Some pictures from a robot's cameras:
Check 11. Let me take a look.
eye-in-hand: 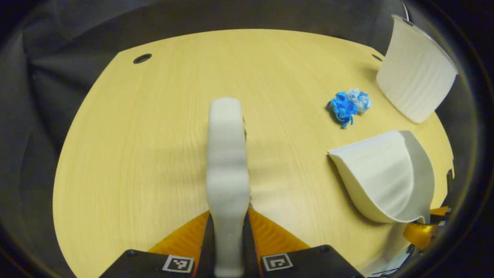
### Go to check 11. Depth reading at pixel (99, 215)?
About 13.4 cm

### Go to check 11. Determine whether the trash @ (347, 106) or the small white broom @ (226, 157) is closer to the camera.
The small white broom

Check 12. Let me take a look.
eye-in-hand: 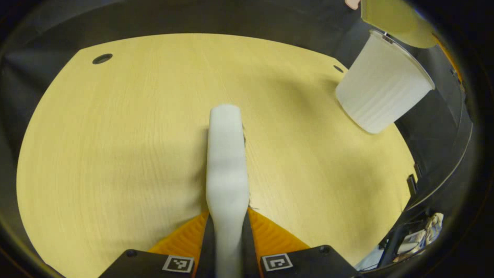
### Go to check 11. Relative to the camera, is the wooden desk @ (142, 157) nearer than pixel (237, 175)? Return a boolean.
False

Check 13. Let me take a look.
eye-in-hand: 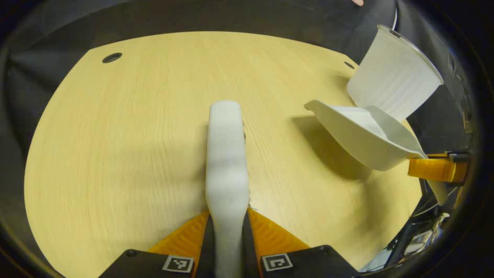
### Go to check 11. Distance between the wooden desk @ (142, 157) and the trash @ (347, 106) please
About 32.1 cm

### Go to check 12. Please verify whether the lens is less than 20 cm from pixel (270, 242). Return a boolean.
True

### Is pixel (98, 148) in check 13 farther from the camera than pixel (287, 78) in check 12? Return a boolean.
False

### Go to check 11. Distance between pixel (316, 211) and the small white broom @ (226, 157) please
About 13.6 cm

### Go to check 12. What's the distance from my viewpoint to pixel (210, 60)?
About 32.8 cm

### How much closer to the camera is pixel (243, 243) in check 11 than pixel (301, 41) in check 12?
47.4 cm

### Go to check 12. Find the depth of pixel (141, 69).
About 25.5 cm

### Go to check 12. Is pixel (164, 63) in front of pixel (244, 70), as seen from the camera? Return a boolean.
True

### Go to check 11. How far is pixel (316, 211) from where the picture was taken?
About 17.0 cm

